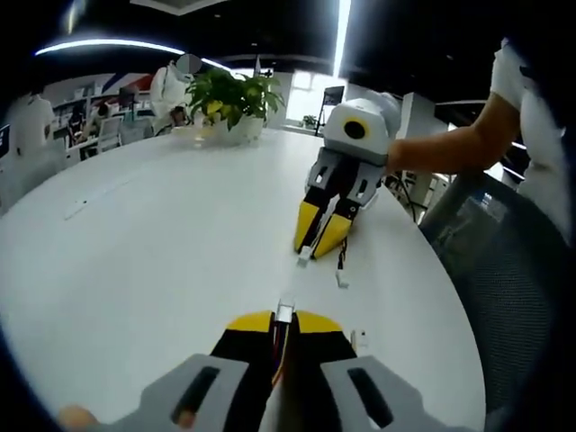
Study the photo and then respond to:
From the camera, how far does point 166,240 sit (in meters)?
0.169

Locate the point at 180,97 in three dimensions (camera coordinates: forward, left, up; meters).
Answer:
(1.066, 0.821, 0.978)

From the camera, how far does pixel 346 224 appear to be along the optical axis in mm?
178

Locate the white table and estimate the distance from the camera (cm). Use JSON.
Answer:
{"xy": [162, 243], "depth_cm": 16.4}

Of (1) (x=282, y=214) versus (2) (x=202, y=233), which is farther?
(1) (x=282, y=214)

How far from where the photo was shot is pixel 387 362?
0.310 ft

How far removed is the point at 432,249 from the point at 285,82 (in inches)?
221.06

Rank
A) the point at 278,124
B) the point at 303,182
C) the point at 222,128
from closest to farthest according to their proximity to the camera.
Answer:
the point at 303,182 → the point at 222,128 → the point at 278,124

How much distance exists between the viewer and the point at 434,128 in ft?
10.871

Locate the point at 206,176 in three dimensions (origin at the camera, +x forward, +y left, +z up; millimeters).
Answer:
(336, 153, 90)

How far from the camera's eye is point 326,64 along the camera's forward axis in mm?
3606

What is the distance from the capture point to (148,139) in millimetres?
762

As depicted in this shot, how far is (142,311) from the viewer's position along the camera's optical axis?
9.8 cm

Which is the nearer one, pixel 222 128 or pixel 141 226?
pixel 141 226

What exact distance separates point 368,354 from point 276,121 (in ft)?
17.501

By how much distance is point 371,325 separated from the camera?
0.124 m

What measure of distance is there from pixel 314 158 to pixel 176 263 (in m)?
0.581

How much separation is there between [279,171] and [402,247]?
12.01 inches
